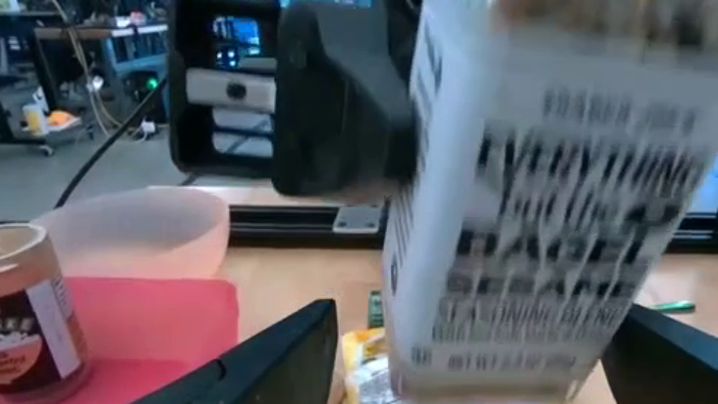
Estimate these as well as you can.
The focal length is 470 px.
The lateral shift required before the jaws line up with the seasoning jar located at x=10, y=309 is 25.5 centimeters to the left.
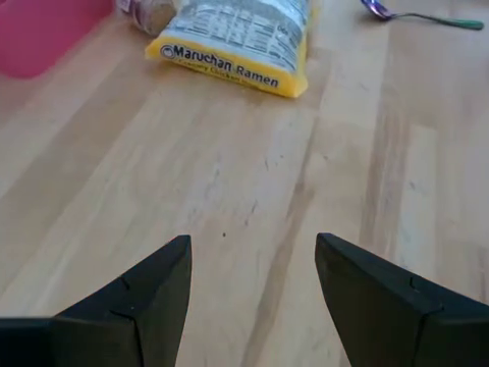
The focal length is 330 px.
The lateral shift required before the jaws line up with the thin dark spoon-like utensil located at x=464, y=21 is 25.3 centimeters to the right.
